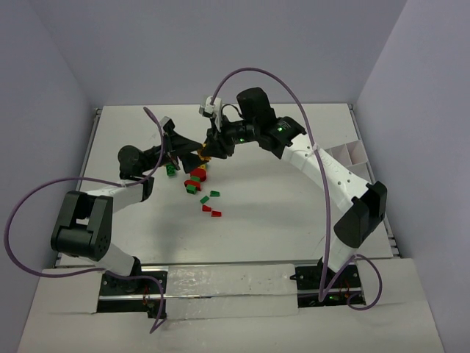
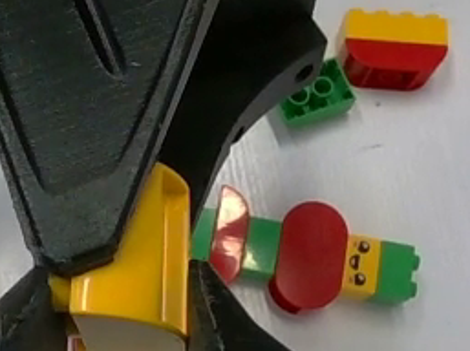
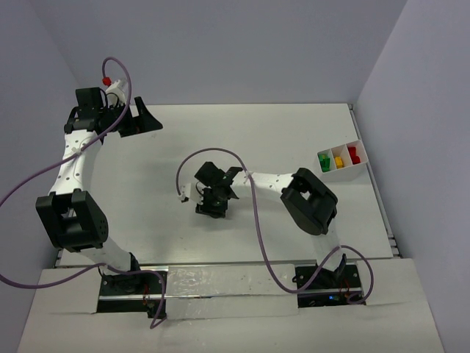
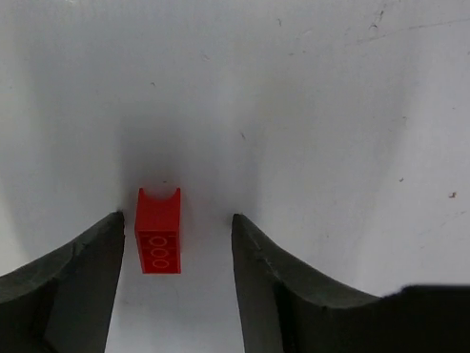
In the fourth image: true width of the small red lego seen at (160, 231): 1.6 cm.
